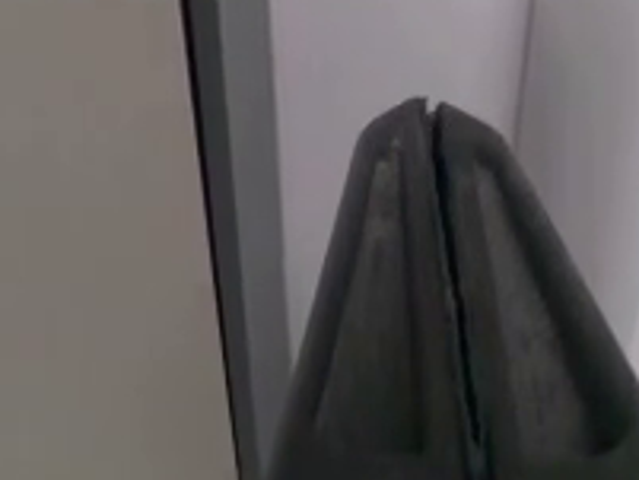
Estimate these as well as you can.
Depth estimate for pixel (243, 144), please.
0.431 m.
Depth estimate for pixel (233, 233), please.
0.410 m.
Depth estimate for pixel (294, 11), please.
0.658 m.
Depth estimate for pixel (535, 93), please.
0.646 m.
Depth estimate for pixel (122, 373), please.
0.472 m.
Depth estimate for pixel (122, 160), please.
0.390 m.
